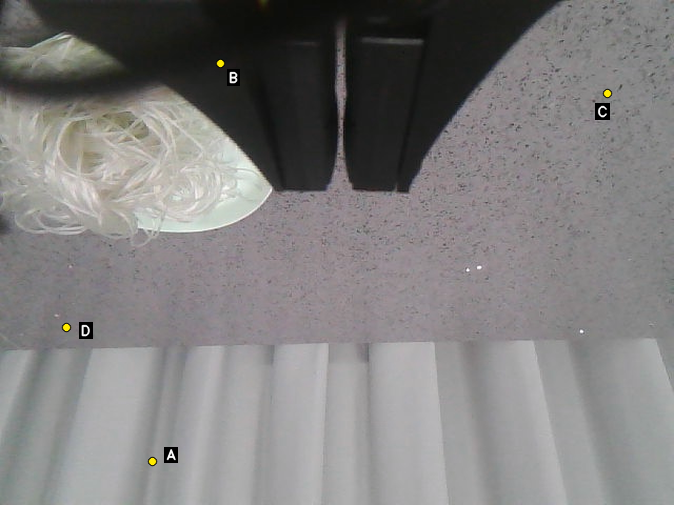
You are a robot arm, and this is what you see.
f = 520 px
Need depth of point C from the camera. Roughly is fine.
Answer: Roughly 14 inches from the viewpoint.
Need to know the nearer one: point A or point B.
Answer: Point B, it seems.
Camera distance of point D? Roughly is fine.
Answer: That's 26 inches.
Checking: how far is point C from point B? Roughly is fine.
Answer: 14 inches or so.
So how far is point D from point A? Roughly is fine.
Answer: roughly 8 inches
